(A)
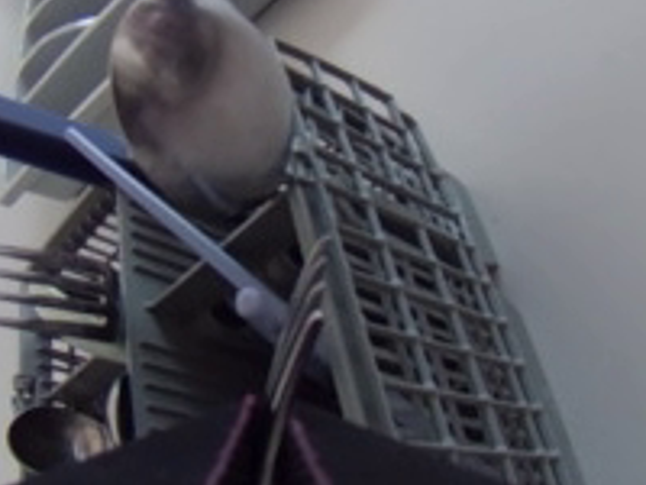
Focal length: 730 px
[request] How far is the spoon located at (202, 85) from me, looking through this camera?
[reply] 0.138 metres.
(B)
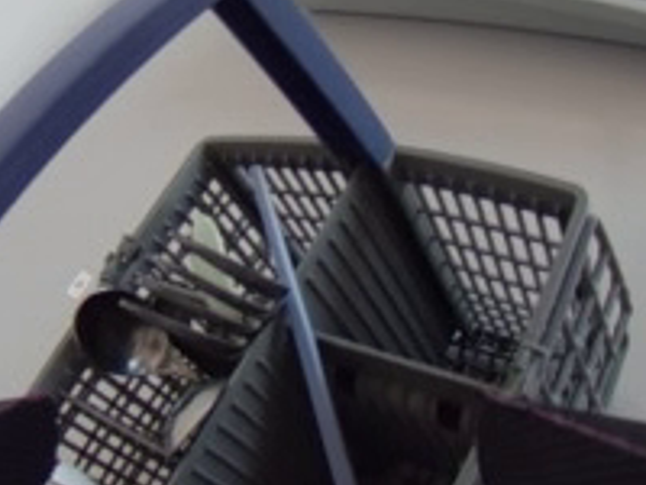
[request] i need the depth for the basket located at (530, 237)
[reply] 0.216 metres.
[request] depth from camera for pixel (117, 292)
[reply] 0.236 metres.
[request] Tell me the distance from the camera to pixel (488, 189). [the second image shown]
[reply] 0.210 metres.
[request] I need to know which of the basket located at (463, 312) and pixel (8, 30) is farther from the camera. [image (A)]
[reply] Pixel (8, 30).
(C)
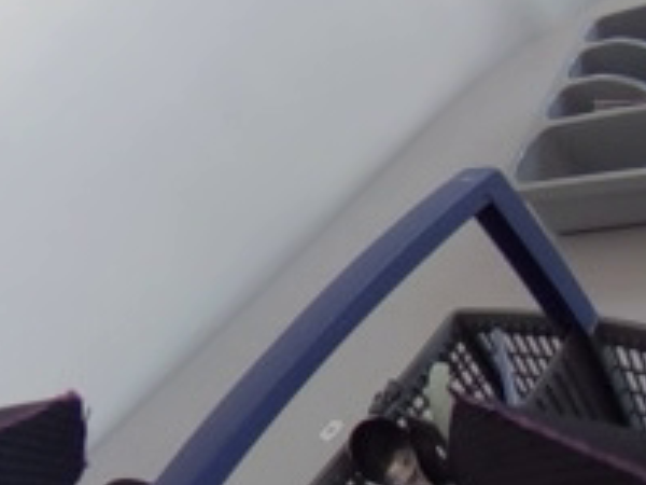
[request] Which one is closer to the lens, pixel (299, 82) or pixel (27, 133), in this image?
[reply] Pixel (27, 133).
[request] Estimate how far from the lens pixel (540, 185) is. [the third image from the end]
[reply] 0.271 metres.
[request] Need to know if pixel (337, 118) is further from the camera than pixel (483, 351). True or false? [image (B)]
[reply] False.
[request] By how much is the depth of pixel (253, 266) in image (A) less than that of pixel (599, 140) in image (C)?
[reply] 0.328 metres.
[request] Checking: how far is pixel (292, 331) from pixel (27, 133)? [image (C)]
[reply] 0.546 metres.
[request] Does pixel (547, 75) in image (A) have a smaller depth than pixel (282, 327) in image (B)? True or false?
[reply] False.
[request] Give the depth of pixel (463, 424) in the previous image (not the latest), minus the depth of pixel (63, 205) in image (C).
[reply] -0.498 metres.
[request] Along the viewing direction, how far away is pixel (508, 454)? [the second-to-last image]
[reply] 0.090 metres.
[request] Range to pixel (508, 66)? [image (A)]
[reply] 0.298 metres.
